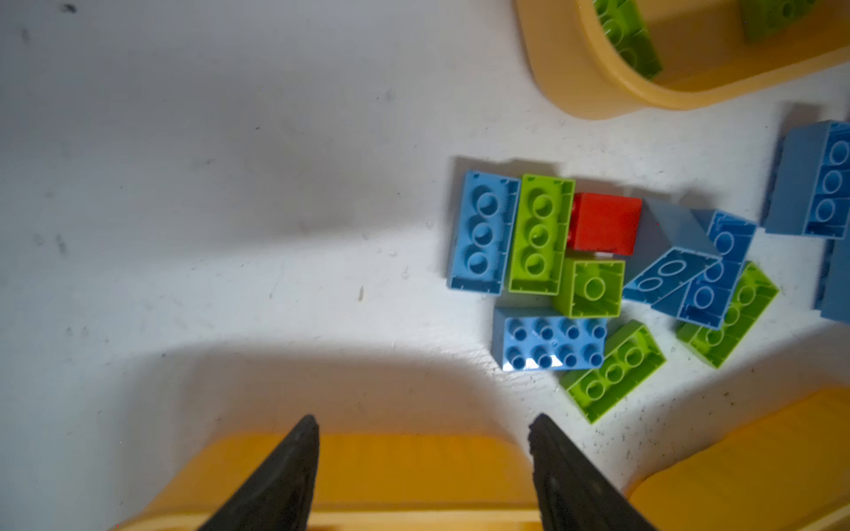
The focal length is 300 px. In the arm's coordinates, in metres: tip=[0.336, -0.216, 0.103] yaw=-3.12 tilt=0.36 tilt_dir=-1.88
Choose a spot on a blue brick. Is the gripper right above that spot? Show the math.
Blue brick: at (674, 248)
Going straight down, the gripper lands at: (402, 327)
Offset right in the picture ≈ 0.140 m
Offset up in the picture ≈ 0.048 m
Picture right, in the arm's axes = (cos(yaw), sin(yaw)) = (cos(-3.12), sin(-3.12)) = (-1.000, -0.022)
Picture up, in the arm's axes = (-sin(yaw), cos(yaw)) = (0.022, -1.000)
Move = offset right × picture right + offset up × picture up = 0.140 × (-1.000, -0.022) + 0.048 × (0.022, -1.000) = (-0.139, -0.051) m
Goal = tip + move = (0.336, -0.216) + (-0.139, -0.051) = (0.197, -0.267) m
Distance to move = √((-0.139)² + (-0.051)²) = 0.148 m
Lined up (within 0.02 m)? 0.148 ≥ 0.02, so no
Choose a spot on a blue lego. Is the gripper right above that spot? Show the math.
Blue lego: at (491, 192)
Going straight down, the gripper lands at: (402, 327)
Offset right in the picture ≈ 0.050 m
Offset up in the picture ≈ 0.076 m
Picture right, in the arm's axes = (cos(yaw), sin(yaw)) = (cos(-3.12), sin(-3.12)) = (-1.000, -0.022)
Picture up, in the arm's axes = (-sin(yaw), cos(yaw)) = (0.022, -1.000)
Move = offset right × picture right + offset up × picture up = 0.050 × (-1.000, -0.022) + 0.076 × (0.022, -1.000) = (-0.048, -0.077) m
Goal = tip + move = (0.336, -0.216) + (-0.048, -0.077) = (0.288, -0.293) m
Distance to move = √((-0.048)² + (-0.077)²) = 0.091 m
Lined up (within 0.02 m)? 0.091 ≥ 0.02, so no
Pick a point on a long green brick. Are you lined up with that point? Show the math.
Long green brick: at (709, 344)
Going straight down, the gripper lands at: (402, 327)
Offset right in the picture ≈ 0.204 m
Offset up in the picture ≈ -0.015 m
Picture right, in the arm's axes = (cos(yaw), sin(yaw)) = (cos(-3.12), sin(-3.12)) = (-1.000, -0.022)
Picture up, in the arm's axes = (-sin(yaw), cos(yaw)) = (0.022, -1.000)
Move = offset right × picture right + offset up × picture up = 0.204 × (-1.000, -0.022) + (-0.015) × (0.022, -1.000) = (-0.204, 0.011) m
Goal = tip + move = (0.336, -0.216) + (-0.204, 0.011) = (0.132, -0.205) m
Distance to move = √((-0.204)² + 0.011²) = 0.204 m
Lined up (within 0.02 m)? 0.204 ≥ 0.02, so no
